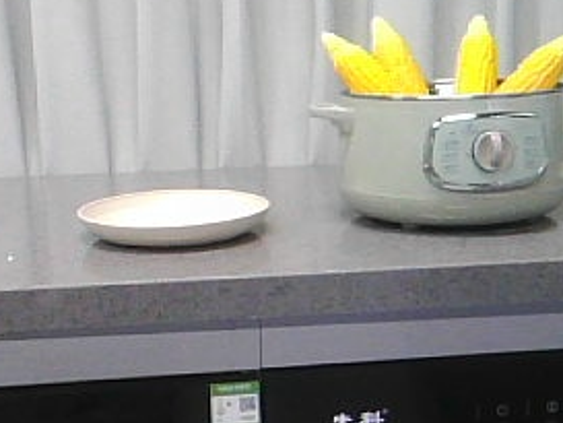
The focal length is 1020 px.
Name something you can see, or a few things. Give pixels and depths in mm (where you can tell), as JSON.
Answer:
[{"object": "green pot", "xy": [452, 166], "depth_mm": 981}, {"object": "cream plate", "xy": [176, 217]}]

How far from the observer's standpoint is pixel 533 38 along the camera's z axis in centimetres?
153.0

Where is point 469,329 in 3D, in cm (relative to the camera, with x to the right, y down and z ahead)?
(17.1, 10.7, 92.2)

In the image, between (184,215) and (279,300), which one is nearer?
(279,300)

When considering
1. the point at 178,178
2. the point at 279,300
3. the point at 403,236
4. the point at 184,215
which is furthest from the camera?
the point at 178,178

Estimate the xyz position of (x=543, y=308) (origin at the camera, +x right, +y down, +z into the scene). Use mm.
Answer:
(238, 88, 924)

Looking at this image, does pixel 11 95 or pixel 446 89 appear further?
pixel 11 95

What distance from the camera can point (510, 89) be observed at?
1.087m

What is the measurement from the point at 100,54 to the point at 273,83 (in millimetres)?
252

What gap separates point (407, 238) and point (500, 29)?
1.971 feet

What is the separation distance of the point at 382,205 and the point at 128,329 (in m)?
0.294

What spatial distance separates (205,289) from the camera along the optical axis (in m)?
0.882

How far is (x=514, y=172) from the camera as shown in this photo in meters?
0.987

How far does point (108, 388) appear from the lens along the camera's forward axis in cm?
89.7

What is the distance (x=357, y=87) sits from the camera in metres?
1.085

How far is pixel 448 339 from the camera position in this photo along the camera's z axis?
0.922 m

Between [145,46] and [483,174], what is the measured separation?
64.3 centimetres

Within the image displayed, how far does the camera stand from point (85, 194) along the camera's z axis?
1308mm
